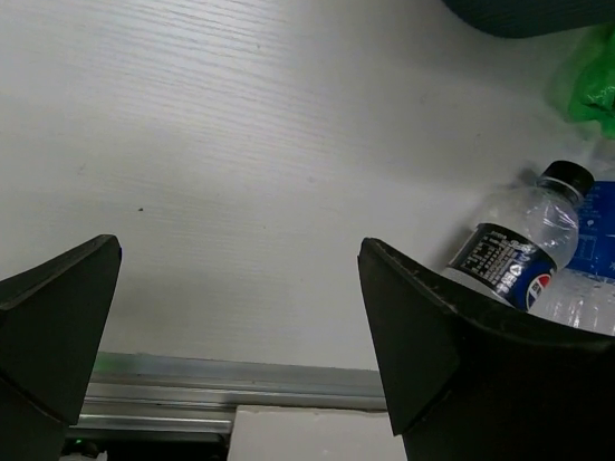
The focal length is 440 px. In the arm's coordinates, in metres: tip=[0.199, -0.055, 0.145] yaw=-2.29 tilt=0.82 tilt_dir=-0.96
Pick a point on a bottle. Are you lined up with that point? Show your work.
Bottle: at (525, 238)
Going straight down, the gripper lands at: (194, 203)
Error right in the picture ≈ 0.205 m
Error up in the picture ≈ -0.023 m
Picture right, in the arm's axes = (cos(yaw), sin(yaw)) = (cos(-2.29), sin(-2.29)) = (-0.659, -0.752)
Picture up, in the arm's axes = (-sin(yaw), cos(yaw)) = (0.752, -0.659)
Move = error right × picture right + error up × picture up = 0.205 × (-0.659, -0.752) + (-0.023) × (0.752, -0.659) = (-0.152, -0.139) m
Target = tip + move = (0.199, -0.055) + (-0.152, -0.139) = (0.047, -0.194) m
Length of the move = √((-0.152)² + (-0.139)²) = 0.206 m
Lined up (within 0.02 m)? 0.206 ≥ 0.02, so no
